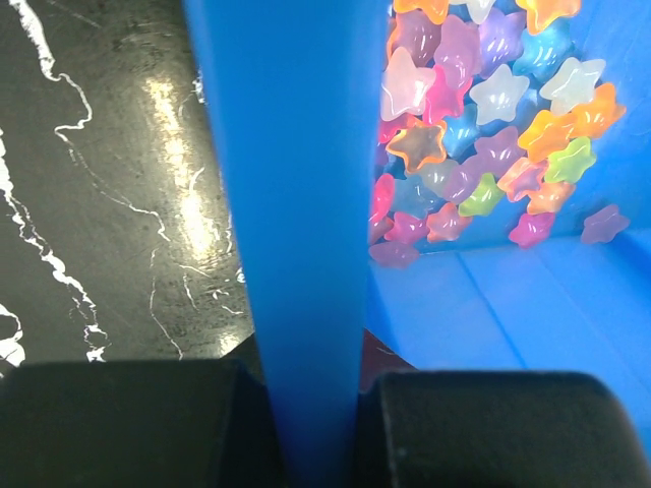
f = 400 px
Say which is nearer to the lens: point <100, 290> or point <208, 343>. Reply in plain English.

Pretty sure it's point <100, 290>.

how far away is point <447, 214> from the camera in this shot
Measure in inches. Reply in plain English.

That's 7.0 inches.

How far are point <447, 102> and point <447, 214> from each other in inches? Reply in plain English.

Somewhere around 2.0 inches.

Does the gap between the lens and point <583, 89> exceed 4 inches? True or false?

True

